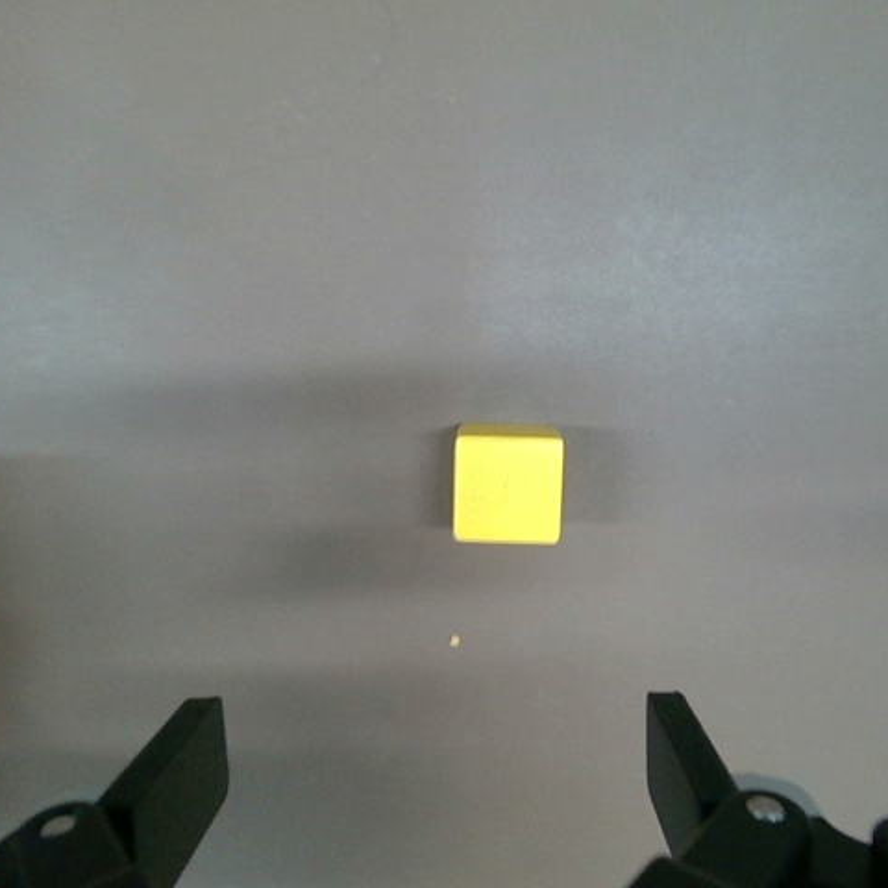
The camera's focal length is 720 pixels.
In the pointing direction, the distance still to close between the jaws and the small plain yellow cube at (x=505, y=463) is 161 millimeters.
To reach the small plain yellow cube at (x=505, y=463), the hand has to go right.
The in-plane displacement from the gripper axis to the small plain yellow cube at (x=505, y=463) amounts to 22 millimeters to the right and 34 millimeters up.
